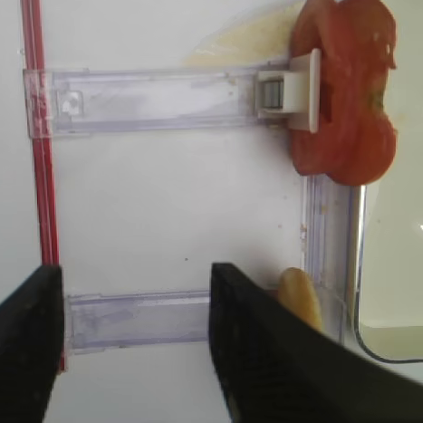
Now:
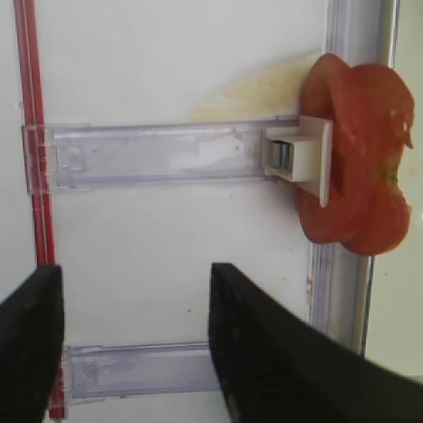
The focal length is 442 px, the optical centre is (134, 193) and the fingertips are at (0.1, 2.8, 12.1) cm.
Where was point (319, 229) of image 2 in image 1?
[309, 162]
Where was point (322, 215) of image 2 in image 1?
[312, 144]
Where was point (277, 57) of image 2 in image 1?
[268, 4]
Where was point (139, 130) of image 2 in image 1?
[136, 76]
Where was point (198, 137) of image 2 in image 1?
[194, 82]
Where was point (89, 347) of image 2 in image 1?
[88, 295]
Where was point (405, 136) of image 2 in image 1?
[388, 59]
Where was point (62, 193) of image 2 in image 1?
[63, 138]
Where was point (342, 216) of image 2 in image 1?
[331, 143]
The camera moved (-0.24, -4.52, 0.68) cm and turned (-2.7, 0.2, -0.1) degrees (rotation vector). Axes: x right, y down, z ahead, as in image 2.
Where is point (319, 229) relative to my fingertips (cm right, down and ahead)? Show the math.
Same point in image 1: (309, 162)
Lens distortion: small
With the camera's turn undone = (309, 162) rotated by (2.7, -0.2, 0.1) degrees = (308, 141)
Disparity in y = 141 − 229 = -88 px
Pixels from centre = 141 − 193 = -52 px
Depth = (focal length × move down − pixels from centre × move ahead) / disparity = (442 × (-4.52) − (-52) × 0.68) / (-88) = (-1997.84 − (-35.36)) / (-88) = -1962.48 / (-88) = 22.3 cm
Right of the camera = (x − centre x) × depth / focal length = (319 − 134) × 22.3 / 442 = 9.3 cm
Down from the camera = (y − centre y) × depth / focal length = (229 − 193) × 22.3 / 442 = 1.8 cm
Offset = (right, down, depth) − fingertips = (9.3, 1.8, 22.3) − (0.1, 2.8, 12.1) = (9.2, -1.0, 10.2) cm
Is that point where the fingertips would close? no
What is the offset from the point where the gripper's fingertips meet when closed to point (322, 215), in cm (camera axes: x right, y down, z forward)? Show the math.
Same point in image 1: (312, 144)
Lens distortion: small
With the camera's turn undone = (312, 144) rotated by (2.7, -0.2, 0.1) degrees = (311, 123)
Disparity in y = 123 − 215 = -92 px
Pixels from centre = 123 − 193 = -70 px
Depth = (focal length × move down − pixels from centre × move ahead) / disparity = (442 × (-4.52) − (-70) × 0.68) / (-92) = (-1997.84 − (-47.6)) / (-92) = -1950.24 / (-92) = 21.2 cm
Right of the camera = (x − centre x) × depth / focal length = (322 − 134) × 21.2 / 442 = 9.0 cm
Down from the camera = (y − centre y) × depth / focal length = (215 − 193) × 21.2 / 442 = 1.1 cm
Offset = (right, down, depth) − fingertips = (9.0, 1.1, 21.2) − (0.1, 2.8, 12.1) = (8.9, -1.7, 9.1) cm
Is that point where the fingertips would close? no
